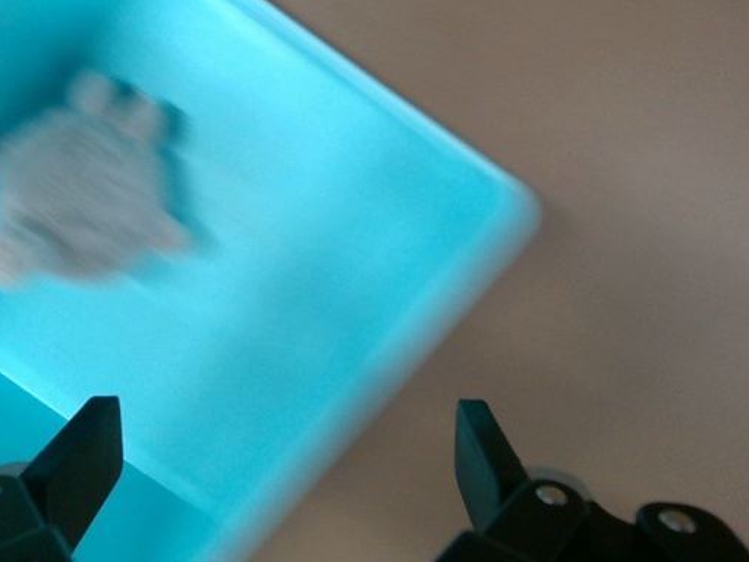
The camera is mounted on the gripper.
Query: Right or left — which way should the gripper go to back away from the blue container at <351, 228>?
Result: left
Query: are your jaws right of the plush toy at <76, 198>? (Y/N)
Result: Y.
